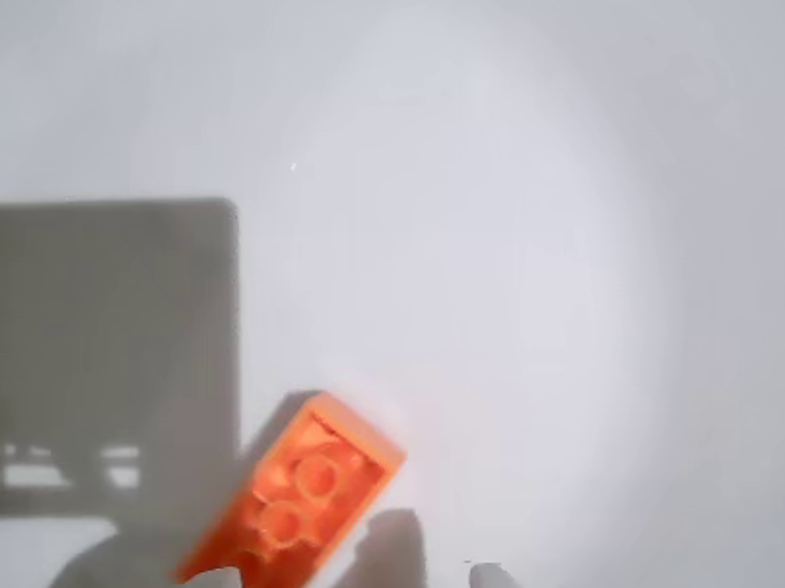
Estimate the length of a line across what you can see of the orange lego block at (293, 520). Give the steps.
Physical span ≈ 1.8 cm
Edge pixels: (250, 486), (333, 552)
Apparent span = √((333 - 250)² + (552 - 486)²) = 106 px
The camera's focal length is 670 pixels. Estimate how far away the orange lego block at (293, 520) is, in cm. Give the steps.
Distance from the camera = focal length · physical span / apparent span = 670 · 1.8 / 106 = 11.4 cm
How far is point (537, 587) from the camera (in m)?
0.115
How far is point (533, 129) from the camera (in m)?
0.125
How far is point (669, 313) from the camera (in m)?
0.117
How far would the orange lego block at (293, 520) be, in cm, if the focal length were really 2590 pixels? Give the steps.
Distance from the camera = focal length · physical span / apparent span = 2590 · 1.8 / 106 = 44.0 cm
